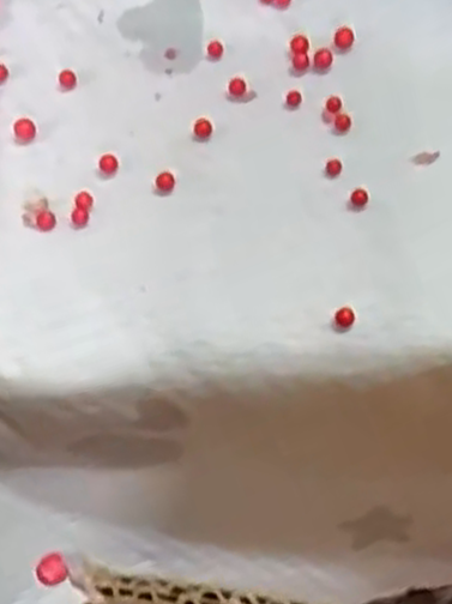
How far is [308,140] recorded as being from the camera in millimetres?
364

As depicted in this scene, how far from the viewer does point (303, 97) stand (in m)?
0.372

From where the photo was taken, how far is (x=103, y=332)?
1.109 ft

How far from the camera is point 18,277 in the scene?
35.2cm

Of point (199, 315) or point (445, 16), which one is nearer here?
point (199, 315)

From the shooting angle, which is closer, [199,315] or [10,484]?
[199,315]

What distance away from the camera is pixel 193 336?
1.095 ft

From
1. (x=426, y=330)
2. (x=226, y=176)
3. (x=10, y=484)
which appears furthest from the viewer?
(x=10, y=484)

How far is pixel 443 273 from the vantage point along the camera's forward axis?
334mm

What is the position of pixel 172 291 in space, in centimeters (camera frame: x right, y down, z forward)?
(-2.0, -0.4, 34.1)

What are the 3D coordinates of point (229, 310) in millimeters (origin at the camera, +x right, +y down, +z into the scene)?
(1, 3, 336)

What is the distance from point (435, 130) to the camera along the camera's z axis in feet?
1.181

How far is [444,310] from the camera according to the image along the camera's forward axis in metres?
0.328

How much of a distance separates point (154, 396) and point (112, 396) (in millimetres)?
15

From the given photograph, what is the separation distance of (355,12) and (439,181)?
89mm

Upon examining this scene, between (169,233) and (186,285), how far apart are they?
0.080 ft

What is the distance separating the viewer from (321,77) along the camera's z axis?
0.376 metres

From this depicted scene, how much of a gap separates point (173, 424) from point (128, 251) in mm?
69

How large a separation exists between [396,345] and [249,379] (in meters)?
0.055

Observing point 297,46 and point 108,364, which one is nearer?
point 108,364

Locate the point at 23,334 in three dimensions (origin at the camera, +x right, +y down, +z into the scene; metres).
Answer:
(-0.074, 0.012, 0.340)

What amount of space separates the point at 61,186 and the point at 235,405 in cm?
11.1

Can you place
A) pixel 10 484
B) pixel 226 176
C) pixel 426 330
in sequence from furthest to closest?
1. pixel 10 484
2. pixel 226 176
3. pixel 426 330
